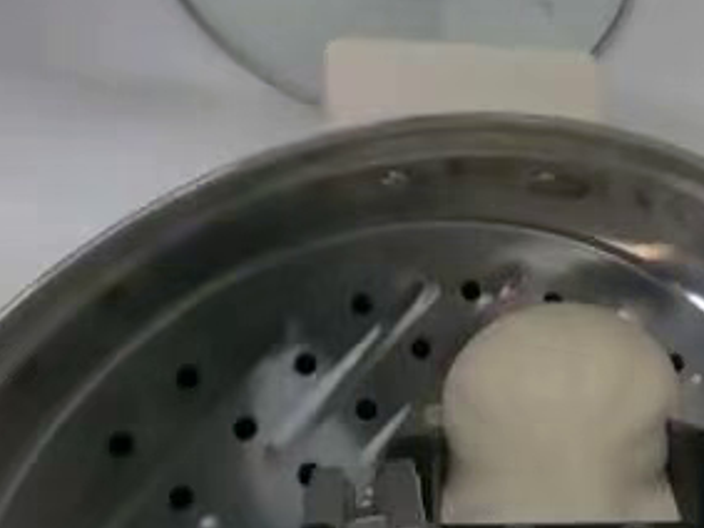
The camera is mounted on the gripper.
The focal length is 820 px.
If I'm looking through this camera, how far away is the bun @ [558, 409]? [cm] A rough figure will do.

22

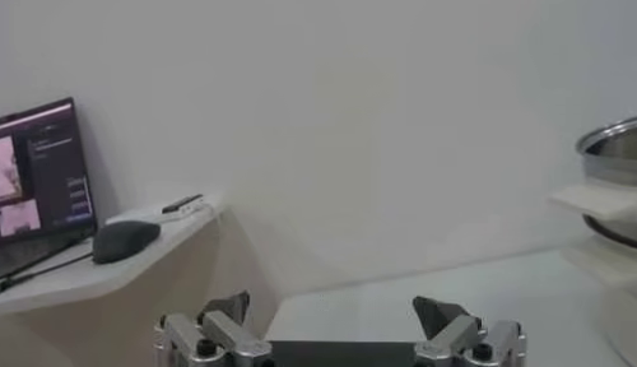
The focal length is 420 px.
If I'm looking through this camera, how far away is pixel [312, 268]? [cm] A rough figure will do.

77

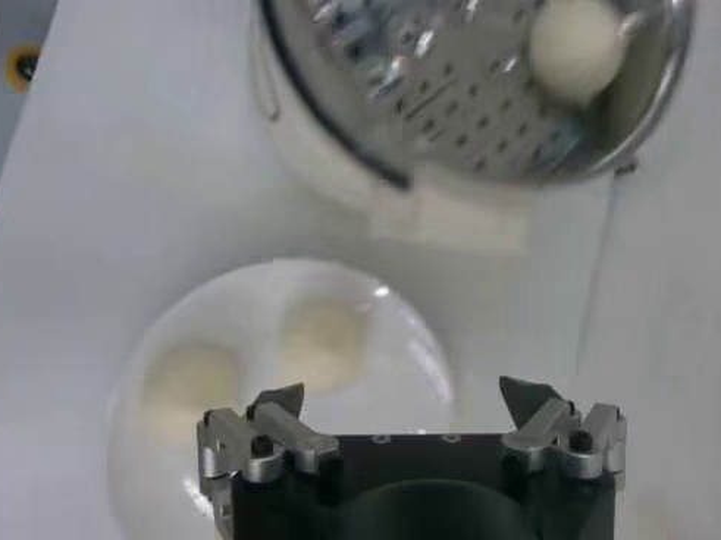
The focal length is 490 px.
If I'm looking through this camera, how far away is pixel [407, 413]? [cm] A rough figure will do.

47

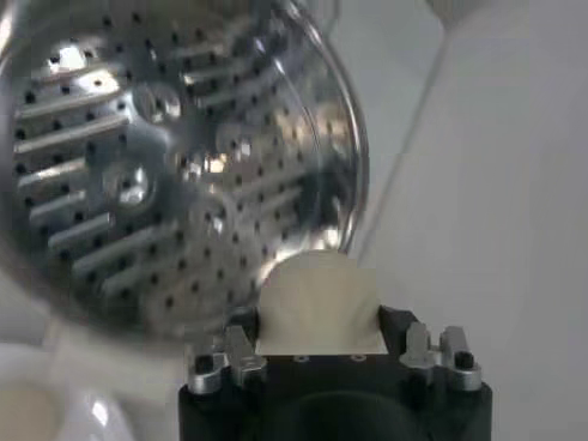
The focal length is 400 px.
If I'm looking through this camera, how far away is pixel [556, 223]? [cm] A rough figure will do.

41

